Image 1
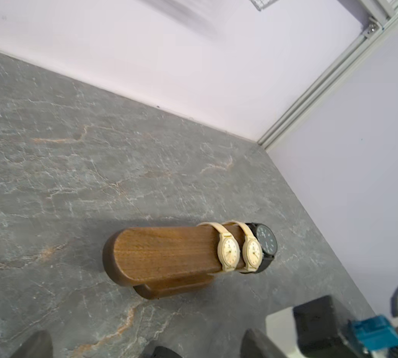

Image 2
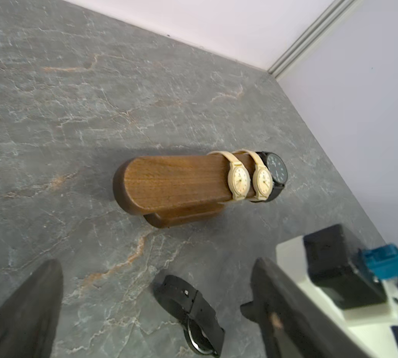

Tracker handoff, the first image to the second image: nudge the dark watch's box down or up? up
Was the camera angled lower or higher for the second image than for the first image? lower
